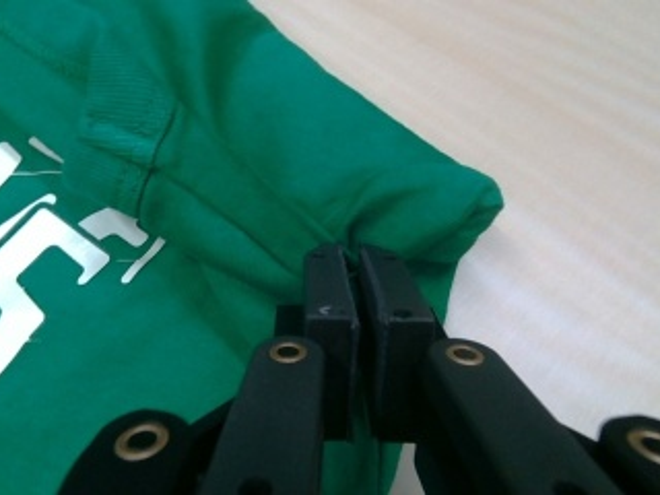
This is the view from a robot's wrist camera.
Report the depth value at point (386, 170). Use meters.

0.113

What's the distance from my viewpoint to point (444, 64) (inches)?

6.3

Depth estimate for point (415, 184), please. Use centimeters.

10.8

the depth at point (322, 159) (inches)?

4.5

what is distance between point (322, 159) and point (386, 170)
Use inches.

0.6

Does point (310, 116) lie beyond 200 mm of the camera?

nope

